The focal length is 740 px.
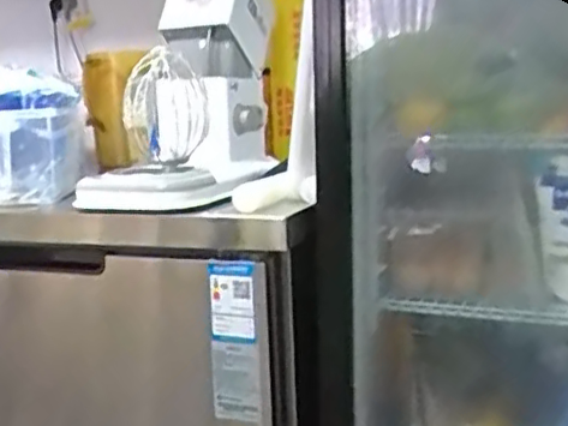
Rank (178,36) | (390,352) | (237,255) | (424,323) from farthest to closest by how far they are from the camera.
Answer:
(424,323), (390,352), (178,36), (237,255)

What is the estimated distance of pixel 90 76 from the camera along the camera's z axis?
2.095 m

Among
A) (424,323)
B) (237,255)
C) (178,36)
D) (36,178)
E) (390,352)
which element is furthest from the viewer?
(424,323)

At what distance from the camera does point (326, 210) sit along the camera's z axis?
1.114 m

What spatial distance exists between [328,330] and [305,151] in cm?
28.2

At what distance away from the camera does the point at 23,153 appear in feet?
3.984

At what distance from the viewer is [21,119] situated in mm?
1217

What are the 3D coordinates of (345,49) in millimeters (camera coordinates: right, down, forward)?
(87, -232, 1055)

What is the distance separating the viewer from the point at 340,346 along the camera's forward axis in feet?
3.826

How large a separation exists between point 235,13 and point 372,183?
439 mm

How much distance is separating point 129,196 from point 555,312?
69.1cm

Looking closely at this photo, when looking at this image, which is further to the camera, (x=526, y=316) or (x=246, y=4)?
(x=246, y=4)

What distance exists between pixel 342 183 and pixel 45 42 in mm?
1613

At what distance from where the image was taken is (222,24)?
1.354 metres

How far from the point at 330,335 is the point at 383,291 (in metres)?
0.155

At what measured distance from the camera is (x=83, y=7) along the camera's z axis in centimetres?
231.5

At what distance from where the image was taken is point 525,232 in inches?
56.12

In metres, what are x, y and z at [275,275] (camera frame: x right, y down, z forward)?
(-0.013, 0.097, 1.141)

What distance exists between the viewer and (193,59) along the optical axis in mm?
1383

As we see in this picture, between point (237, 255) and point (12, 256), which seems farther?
point (12, 256)

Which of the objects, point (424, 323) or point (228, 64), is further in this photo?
point (424, 323)

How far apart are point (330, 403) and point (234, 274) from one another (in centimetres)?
26.8

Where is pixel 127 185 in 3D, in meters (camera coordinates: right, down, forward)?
(-0.248, -0.044, 1.160)
